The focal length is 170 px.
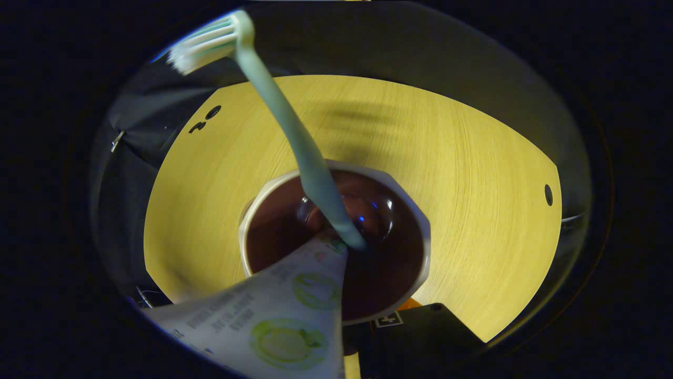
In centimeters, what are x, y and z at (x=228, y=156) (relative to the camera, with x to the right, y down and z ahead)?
(-19.4, -7.5, 25.0)

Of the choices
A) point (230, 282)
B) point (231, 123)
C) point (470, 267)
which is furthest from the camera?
point (231, 123)

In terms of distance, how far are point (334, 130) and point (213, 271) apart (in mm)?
323

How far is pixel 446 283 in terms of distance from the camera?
0.153 metres

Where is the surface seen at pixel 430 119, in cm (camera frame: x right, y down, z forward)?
(15.2, -13.8, 22.0)

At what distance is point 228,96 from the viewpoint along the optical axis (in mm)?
319

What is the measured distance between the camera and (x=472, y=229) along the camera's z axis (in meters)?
0.168

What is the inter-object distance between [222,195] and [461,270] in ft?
1.226

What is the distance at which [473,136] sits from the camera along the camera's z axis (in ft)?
0.665

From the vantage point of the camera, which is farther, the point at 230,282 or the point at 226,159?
the point at 226,159

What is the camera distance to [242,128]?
0.264 meters

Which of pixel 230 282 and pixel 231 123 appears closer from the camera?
pixel 230 282

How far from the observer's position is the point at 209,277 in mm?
192

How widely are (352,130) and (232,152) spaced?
211mm

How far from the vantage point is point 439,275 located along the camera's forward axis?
0.159 metres

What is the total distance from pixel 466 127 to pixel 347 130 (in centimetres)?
21.4

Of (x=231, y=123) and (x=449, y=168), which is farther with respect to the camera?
(x=231, y=123)

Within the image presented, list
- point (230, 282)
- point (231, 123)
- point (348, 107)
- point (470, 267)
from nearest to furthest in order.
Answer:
point (470, 267)
point (230, 282)
point (348, 107)
point (231, 123)

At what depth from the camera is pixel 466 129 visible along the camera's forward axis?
0.681 ft

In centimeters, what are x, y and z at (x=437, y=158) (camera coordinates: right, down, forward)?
(13.9, -5.7, 20.2)

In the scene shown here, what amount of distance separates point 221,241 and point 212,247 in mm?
29

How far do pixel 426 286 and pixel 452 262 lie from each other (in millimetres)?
47

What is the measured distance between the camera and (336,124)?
0.777ft
